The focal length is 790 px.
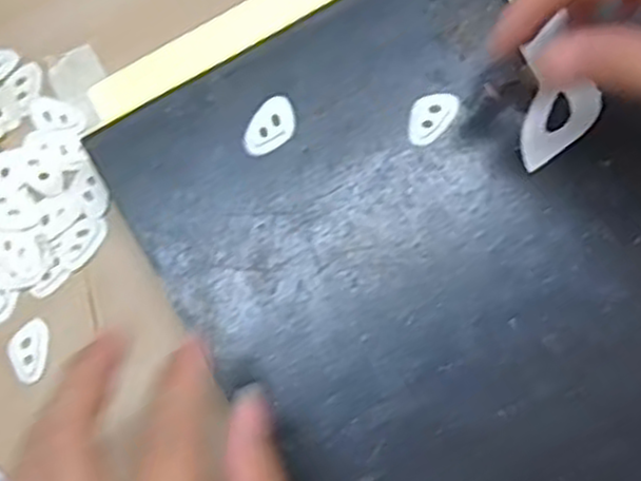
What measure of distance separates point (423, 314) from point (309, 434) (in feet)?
0.21

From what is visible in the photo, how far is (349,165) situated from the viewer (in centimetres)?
32.7

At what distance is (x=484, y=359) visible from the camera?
30.9cm

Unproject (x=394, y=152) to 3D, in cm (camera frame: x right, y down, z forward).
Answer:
(3.1, -3.6, 32.7)

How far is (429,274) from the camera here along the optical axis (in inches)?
12.50

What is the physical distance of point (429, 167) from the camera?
325 mm

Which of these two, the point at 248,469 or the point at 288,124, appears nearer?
the point at 248,469

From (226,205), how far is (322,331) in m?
0.07

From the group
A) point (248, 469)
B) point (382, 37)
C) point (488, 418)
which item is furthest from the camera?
point (382, 37)

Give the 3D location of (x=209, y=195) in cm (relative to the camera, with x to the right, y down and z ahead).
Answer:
(-4.6, -1.8, 32.8)

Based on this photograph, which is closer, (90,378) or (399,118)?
(90,378)

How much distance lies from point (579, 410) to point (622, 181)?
0.09m

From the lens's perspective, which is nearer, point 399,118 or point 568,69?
point 568,69

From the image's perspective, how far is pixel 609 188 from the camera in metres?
0.32

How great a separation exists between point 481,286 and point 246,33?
149mm

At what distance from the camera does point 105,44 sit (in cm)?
36.6

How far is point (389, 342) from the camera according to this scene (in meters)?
0.31

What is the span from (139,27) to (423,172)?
0.15 meters

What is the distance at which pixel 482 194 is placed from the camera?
1.057 feet

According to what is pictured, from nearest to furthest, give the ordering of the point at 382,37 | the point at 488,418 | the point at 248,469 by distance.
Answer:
the point at 248,469 → the point at 488,418 → the point at 382,37

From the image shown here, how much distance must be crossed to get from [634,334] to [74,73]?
0.27 meters

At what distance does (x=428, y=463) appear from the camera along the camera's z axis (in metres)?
0.30

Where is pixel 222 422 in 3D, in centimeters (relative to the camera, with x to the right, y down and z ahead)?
(-3.0, 5.7, 24.8)
